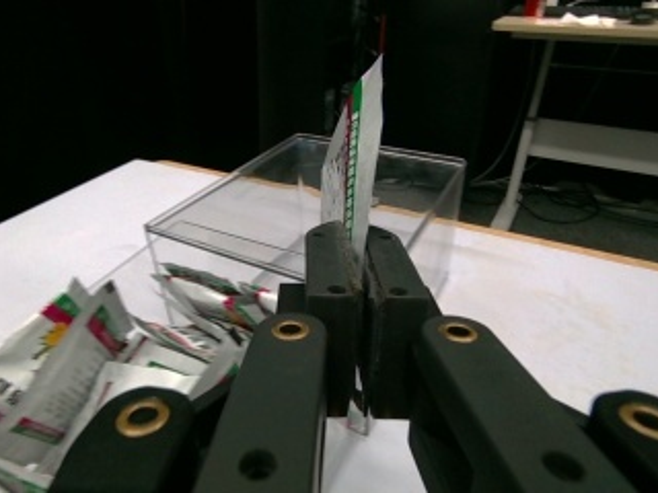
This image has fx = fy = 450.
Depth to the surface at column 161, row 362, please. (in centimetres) About 22.1cm from the camera.
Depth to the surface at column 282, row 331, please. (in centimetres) About 7.2cm from the camera.
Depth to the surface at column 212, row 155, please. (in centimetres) About 159.0cm from the camera.
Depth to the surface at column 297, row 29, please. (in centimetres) About 141.8cm from the camera.
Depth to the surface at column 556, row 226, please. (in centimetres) About 175.3cm from the camera.
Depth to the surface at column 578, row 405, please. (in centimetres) About 29.5cm from the camera.
